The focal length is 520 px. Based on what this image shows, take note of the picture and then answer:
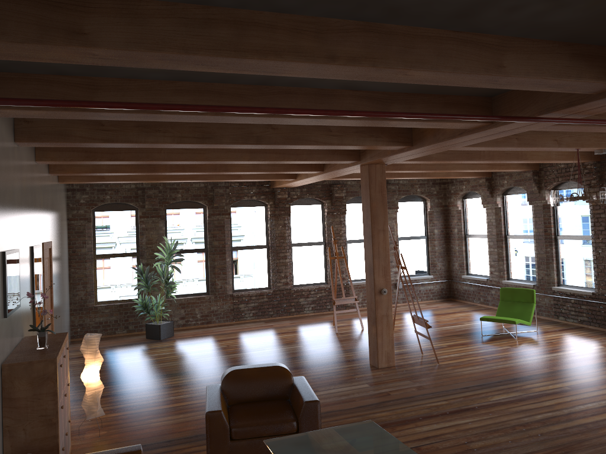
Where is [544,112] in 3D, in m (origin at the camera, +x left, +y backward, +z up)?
(-2.10, -4.56, 0.79)

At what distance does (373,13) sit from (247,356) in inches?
281

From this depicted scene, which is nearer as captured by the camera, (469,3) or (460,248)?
(469,3)

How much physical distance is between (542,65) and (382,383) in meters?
4.98

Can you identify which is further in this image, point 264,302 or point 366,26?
point 264,302

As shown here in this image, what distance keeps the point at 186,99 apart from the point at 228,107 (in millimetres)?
709

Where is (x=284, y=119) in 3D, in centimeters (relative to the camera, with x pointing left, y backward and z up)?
(16, -448, 72)

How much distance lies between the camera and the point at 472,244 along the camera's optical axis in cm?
1339

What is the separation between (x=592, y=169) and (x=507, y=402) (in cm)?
530

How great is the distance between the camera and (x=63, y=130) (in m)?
5.18

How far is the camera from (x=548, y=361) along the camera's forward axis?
7838 millimetres

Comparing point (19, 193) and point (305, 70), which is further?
point (19, 193)

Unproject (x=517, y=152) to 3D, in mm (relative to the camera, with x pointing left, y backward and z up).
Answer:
(-3660, -8945, 864)

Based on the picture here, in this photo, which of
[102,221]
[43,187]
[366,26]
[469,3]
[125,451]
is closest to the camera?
[469,3]

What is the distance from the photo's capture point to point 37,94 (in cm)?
378

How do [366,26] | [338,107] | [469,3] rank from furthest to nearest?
[338,107], [366,26], [469,3]

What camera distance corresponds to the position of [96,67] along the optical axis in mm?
3703

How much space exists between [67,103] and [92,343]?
11.2ft

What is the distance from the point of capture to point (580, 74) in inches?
142

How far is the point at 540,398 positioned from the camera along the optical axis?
628 cm

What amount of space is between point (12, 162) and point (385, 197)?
16.6 feet

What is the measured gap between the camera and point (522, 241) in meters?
11.7

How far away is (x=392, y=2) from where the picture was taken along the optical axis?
9.22 ft
